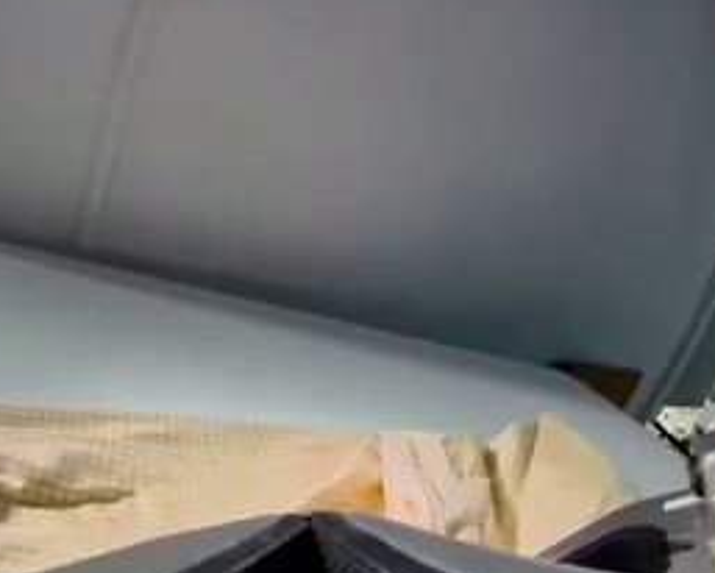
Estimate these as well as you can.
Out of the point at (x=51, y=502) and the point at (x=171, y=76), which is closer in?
The point at (x=51, y=502)
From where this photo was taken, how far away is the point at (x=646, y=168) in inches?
37.4 in
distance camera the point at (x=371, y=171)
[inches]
25.1 in
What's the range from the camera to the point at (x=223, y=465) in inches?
9.6 in
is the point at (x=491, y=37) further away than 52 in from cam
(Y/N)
N
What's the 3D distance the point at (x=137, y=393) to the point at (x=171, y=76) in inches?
15.9 in
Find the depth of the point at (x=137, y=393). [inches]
11.5 in
